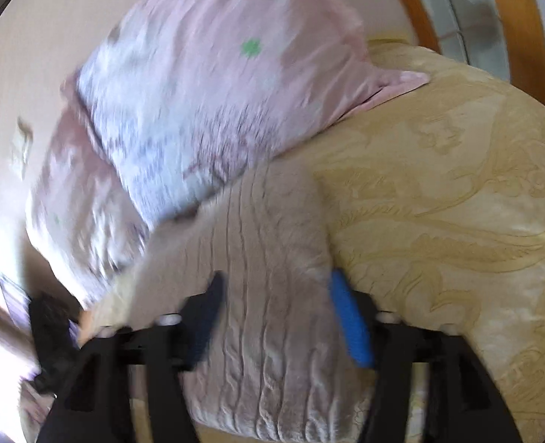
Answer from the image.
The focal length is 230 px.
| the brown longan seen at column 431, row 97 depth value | No brown longan visible. |
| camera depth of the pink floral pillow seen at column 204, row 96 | 222 mm. |
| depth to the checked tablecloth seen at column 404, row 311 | Not in view. |
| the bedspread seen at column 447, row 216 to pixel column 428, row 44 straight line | 498 mm. |
